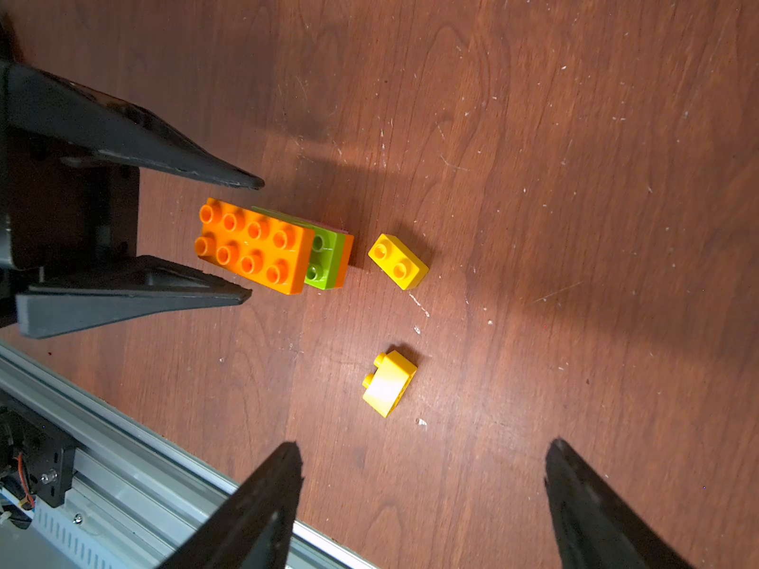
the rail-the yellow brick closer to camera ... the yellow brick
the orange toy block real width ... 0.033 metres
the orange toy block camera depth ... 0.160 metres
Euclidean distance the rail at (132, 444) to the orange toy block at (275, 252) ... 0.301 metres
